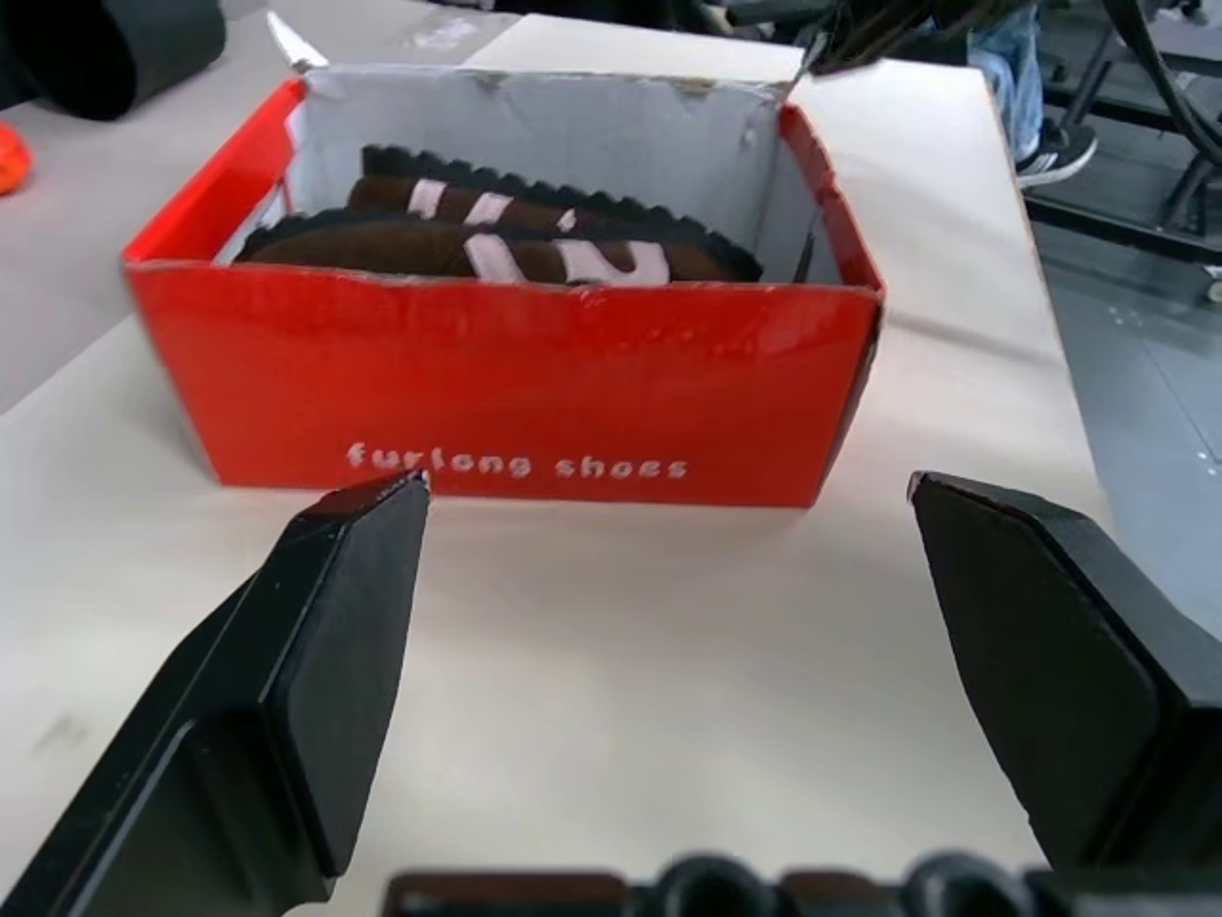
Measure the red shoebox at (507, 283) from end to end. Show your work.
True size ~ 19.1 cm
Endpoints: (126, 267), (881, 300)
Apparent size = sqrt((881 - 126)**2 + (300 - 267)**2) = 756 px
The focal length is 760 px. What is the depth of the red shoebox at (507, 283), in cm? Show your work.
Distance from the camera = focal length * true size / apparent size = 760 * 19.1 / 756 = 19.2 cm
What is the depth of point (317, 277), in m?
0.188
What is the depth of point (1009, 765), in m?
0.078
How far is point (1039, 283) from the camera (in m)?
0.357
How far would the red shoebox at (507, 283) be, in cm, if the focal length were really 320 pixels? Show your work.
Distance from the camera = focal length * true size / apparent size = 320 * 19.1 / 756 = 8.1 cm
